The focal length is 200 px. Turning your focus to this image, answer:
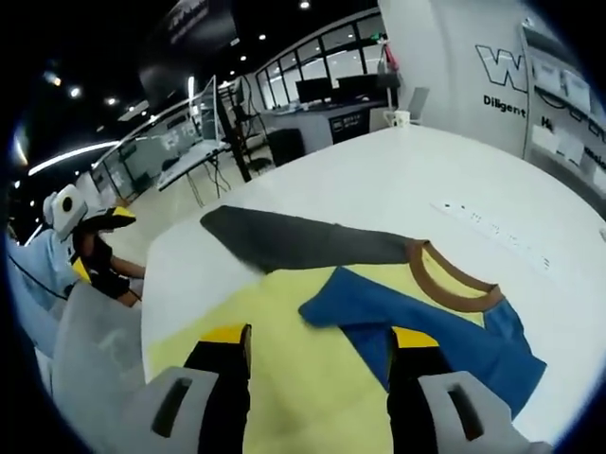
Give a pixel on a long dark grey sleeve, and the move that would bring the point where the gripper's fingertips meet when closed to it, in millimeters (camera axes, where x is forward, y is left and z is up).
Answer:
[303,245], offset (169, 29, 44)

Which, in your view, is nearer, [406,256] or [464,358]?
[464,358]

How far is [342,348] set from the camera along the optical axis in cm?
17.6

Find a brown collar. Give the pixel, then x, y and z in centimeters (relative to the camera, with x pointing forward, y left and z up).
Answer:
(454, 279), at (19.5, -16.9, -5.1)

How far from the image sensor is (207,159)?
525 millimetres

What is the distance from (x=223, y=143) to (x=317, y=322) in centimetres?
60.1

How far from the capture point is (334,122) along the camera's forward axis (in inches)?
73.14

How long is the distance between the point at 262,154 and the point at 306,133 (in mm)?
1607

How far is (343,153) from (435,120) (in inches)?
80.29

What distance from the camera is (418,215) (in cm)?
30.0

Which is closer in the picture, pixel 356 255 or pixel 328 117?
pixel 356 255

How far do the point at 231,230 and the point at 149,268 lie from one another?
0.830ft

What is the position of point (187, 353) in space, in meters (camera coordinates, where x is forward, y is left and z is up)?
(0.192, 0.170, -0.154)

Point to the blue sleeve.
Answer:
(388, 307)

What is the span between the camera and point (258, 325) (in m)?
0.213

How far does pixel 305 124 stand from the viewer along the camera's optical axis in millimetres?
2081

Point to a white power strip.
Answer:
(488, 225)

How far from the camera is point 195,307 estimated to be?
0.251 meters

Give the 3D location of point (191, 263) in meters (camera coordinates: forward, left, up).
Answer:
(0.332, 0.239, -0.050)

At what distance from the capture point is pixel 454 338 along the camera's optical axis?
0.483 ft
